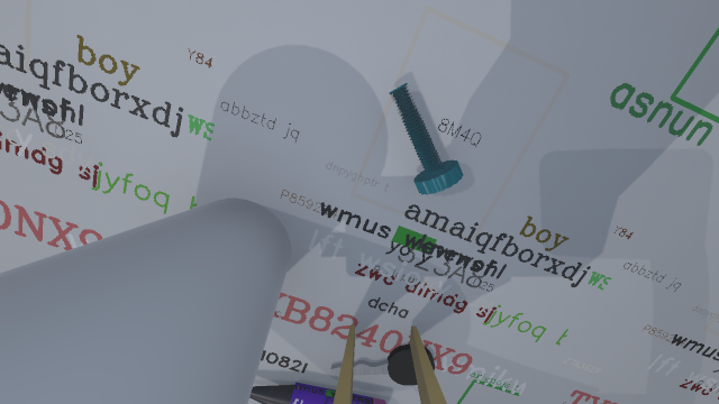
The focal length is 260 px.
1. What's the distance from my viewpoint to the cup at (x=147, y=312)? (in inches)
1.9 inches
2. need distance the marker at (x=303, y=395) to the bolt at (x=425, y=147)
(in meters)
0.147 meters
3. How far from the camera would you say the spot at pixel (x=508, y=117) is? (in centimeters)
11.2 centimeters
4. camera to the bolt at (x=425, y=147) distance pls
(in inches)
4.0 inches
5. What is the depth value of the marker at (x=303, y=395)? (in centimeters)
14.5 centimeters
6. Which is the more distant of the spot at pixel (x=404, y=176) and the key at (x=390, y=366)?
the key at (x=390, y=366)
